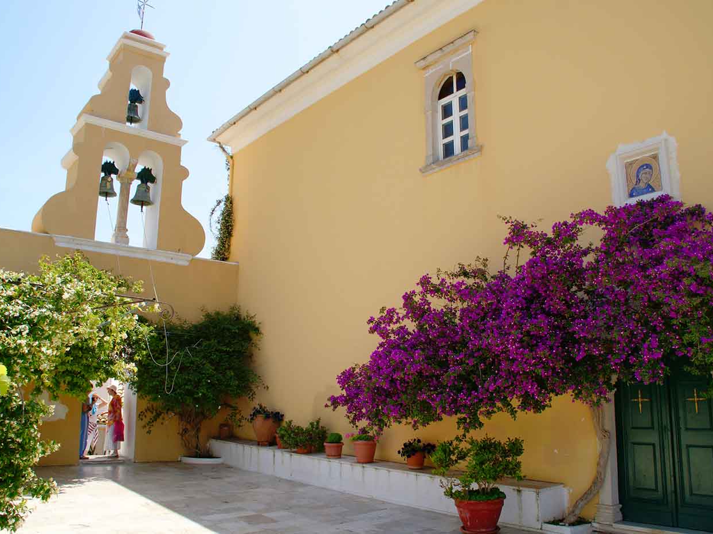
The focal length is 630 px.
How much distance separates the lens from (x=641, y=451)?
6722mm

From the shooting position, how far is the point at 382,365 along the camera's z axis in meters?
7.09

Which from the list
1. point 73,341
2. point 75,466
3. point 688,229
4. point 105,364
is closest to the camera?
point 688,229

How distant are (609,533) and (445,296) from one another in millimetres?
2948

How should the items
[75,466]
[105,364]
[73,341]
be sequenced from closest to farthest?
[73,341]
[105,364]
[75,466]

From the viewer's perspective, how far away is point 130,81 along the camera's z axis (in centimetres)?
1292

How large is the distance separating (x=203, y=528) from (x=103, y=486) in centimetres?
337

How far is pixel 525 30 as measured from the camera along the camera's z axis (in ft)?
27.6

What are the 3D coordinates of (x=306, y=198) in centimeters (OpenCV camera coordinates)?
(-96, -131, 1211)

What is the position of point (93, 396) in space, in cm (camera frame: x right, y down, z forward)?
(-591, 291, 1426)

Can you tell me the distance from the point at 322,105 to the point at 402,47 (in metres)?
2.27

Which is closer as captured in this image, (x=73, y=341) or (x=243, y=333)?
(x=73, y=341)

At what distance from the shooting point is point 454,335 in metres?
6.78

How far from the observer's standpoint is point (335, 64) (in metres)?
11.5

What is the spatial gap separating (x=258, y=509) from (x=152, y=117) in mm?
8542

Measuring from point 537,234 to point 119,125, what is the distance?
9.04 meters

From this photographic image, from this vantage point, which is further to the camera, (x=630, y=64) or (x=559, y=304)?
(x=630, y=64)

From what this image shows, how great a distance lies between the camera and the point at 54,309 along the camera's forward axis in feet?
22.5

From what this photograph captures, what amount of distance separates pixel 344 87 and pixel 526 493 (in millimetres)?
7678

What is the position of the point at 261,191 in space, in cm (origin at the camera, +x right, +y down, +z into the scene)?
(-204, -162, 1357)

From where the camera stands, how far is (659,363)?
5.41 metres

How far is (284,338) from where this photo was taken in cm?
1209

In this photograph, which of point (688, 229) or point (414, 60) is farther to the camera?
point (414, 60)
